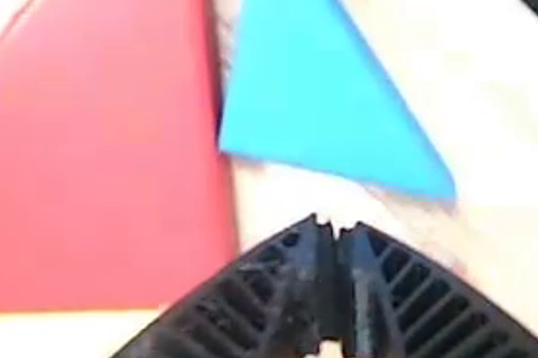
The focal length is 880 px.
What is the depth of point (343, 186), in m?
0.14
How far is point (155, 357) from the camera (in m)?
0.10
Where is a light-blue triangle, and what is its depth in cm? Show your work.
Position in the image: (312, 76)
Opposite edges: (219, 140), (368, 46)
Span in the image = sqrt((368 - 219)^2 + (140 - 46)^2) = 176 px
True span: about 2.7 cm
Depth = focal length * true span / span in the image = 880 * 2.7 / 176 = 13.5 cm
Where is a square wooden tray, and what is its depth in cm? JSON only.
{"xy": [504, 45], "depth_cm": 13.0}
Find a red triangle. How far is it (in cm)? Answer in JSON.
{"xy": [60, 146], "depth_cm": 13.4}
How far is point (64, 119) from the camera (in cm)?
13.3
